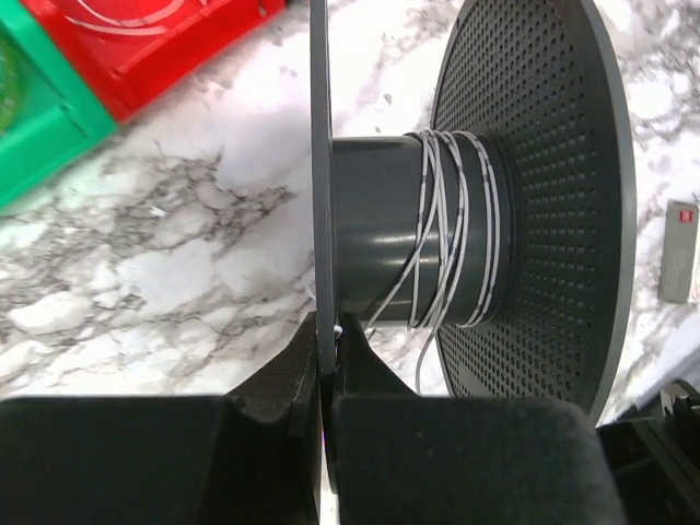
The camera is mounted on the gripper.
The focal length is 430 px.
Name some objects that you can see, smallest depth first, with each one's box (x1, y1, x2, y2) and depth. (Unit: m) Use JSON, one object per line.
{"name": "white cable", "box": [365, 130, 501, 394], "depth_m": 0.149}
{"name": "green plastic bin", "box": [0, 0, 117, 208], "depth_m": 0.201}
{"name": "red plastic bin", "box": [22, 0, 287, 121], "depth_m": 0.240}

